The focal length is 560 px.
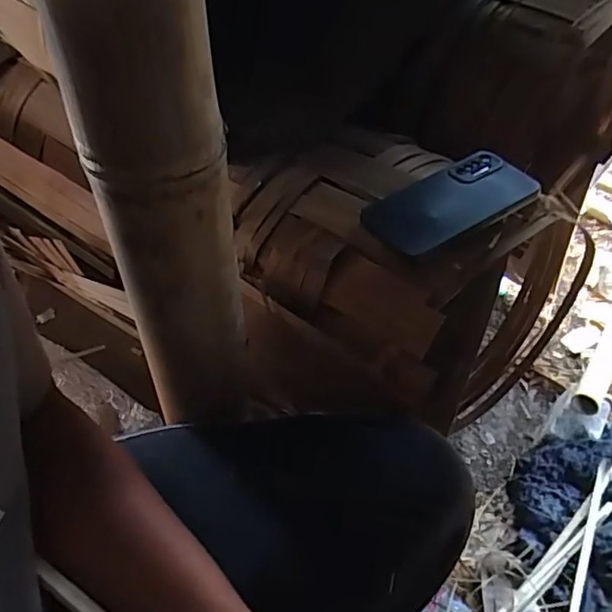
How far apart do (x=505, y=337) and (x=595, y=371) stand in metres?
0.917

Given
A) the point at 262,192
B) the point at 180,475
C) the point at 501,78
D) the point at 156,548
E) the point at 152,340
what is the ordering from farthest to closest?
the point at 501,78, the point at 262,192, the point at 180,475, the point at 152,340, the point at 156,548

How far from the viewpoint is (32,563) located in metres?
0.360

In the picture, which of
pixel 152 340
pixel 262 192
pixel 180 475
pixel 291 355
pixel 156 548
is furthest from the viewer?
pixel 262 192

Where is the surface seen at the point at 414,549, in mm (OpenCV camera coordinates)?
(86, 193, 447)

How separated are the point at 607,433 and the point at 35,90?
1.374m

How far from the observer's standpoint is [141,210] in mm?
323

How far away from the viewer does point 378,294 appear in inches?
19.28

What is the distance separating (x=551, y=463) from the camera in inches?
51.30

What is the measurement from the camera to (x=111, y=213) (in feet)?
1.085

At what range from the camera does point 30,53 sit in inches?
19.61

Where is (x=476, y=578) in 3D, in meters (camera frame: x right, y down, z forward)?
(0.350, 0.558, 1.157)

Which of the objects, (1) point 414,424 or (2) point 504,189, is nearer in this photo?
(1) point 414,424

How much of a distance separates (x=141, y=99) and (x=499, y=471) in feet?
4.379

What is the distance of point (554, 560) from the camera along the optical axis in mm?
1162

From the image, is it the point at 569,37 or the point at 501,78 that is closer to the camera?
the point at 569,37

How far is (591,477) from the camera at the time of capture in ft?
4.133

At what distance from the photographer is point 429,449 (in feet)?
1.543

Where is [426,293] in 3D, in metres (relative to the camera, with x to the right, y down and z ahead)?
(0.102, -0.010, 0.478)

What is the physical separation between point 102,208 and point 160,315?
88 millimetres

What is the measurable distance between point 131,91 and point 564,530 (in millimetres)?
1271

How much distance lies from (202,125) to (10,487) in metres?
0.252

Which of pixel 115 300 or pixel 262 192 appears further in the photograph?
pixel 115 300
